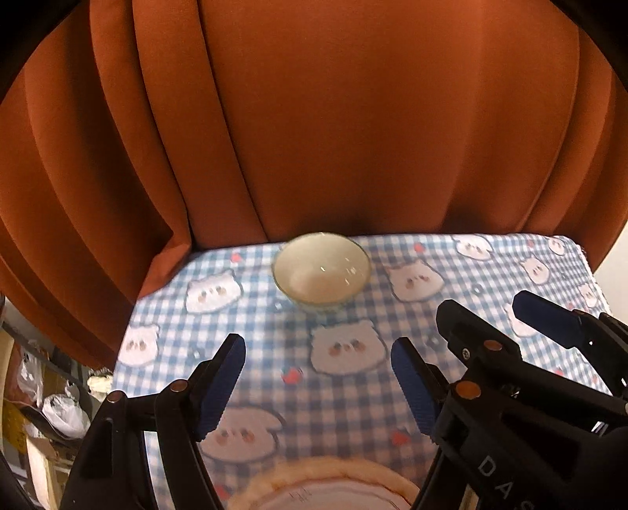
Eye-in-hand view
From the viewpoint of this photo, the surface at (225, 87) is 212 mm away.
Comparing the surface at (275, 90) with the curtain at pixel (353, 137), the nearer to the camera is the surface at (275, 90).
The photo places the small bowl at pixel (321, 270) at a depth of 354 mm.
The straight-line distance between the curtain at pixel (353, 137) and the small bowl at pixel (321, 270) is 198 mm.
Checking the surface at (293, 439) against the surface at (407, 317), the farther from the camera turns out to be the surface at (407, 317).
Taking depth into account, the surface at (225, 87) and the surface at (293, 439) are 424 mm apart.
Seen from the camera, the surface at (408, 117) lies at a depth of 263 mm.
